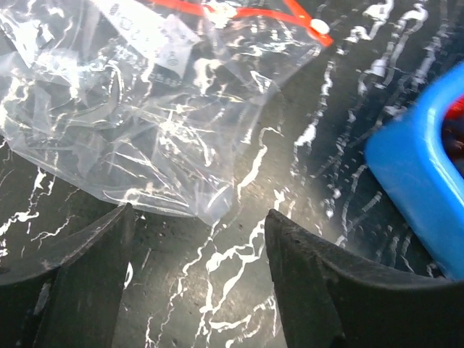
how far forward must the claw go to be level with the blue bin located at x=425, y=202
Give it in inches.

2.7

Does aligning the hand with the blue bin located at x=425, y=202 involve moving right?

Yes

